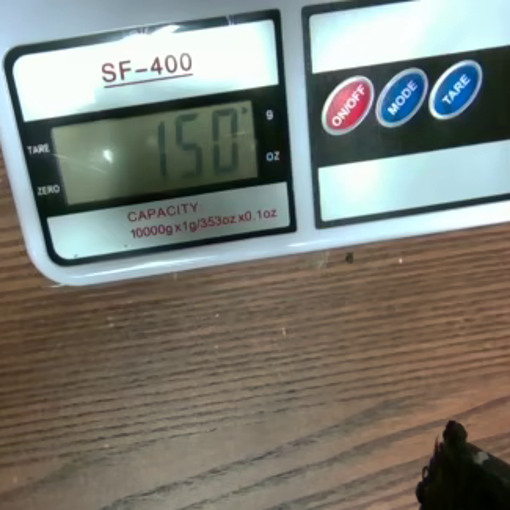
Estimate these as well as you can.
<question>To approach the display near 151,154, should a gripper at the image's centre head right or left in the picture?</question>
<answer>Left</answer>
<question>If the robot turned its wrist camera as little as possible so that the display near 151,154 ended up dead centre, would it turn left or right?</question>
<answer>Left</answer>
